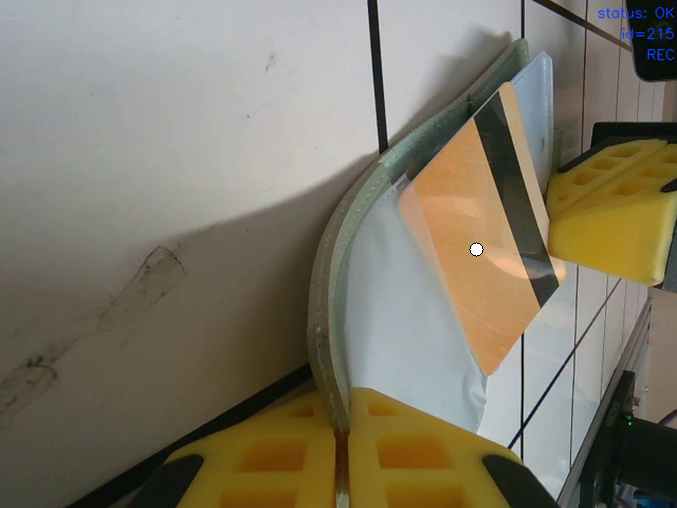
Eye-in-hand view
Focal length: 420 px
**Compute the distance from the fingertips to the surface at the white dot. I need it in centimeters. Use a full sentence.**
The Euclidean distance from the gripper fingertips to the surface at the white dot is 6.4 centimetres.

